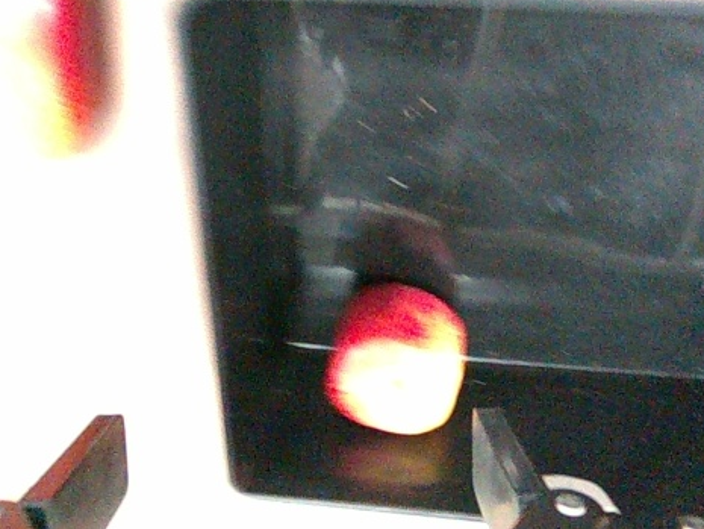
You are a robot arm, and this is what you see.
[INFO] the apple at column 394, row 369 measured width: 66 millimeters
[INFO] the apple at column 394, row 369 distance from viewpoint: 289 millimeters
